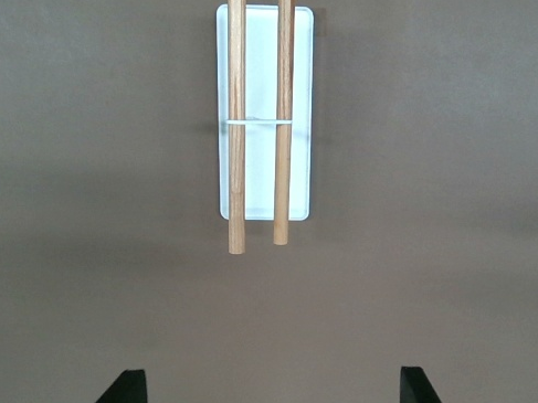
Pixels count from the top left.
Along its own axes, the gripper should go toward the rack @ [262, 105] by 4 centimetres left and 16 centimetres up.
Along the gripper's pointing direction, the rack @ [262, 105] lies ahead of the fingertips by 33 centimetres.
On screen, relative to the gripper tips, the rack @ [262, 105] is higher.
